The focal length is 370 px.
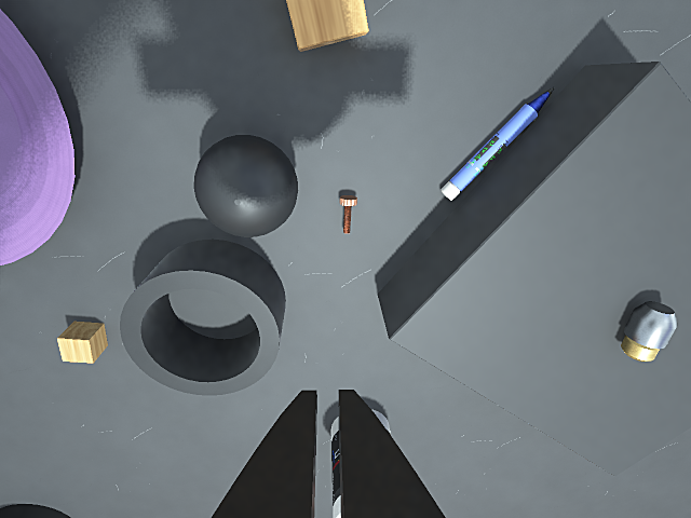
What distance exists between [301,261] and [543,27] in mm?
212

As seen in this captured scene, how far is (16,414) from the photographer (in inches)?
12.81

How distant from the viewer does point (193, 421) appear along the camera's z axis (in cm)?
34.1

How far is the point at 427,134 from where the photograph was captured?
24.1 cm

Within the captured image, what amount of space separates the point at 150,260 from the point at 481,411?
12.66 inches

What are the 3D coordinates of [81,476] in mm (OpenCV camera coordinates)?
(-261, 215, 365)

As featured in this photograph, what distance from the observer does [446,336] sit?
24.1 cm

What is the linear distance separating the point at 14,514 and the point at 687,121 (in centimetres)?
62.7

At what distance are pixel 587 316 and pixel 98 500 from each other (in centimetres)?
48.5

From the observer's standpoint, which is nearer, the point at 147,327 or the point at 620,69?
the point at 620,69

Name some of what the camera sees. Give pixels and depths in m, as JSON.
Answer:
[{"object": "plug", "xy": [648, 330], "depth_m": 0.225}, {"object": "ball", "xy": [245, 186], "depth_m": 0.191}, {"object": "pen", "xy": [495, 146], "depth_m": 0.236}, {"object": "cube", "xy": [82, 342], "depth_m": 0.270}, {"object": "bolt", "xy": [347, 204], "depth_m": 0.246}]

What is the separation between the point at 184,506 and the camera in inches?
15.54

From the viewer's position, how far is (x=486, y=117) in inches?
9.37

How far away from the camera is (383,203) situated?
25.9cm

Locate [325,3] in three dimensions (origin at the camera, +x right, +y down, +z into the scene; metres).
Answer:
(-0.010, -0.131, 0.190)

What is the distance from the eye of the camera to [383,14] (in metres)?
0.21

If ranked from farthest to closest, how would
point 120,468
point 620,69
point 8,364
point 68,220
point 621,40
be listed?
point 120,468 → point 8,364 → point 68,220 → point 621,40 → point 620,69

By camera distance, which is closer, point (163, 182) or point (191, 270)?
point (191, 270)
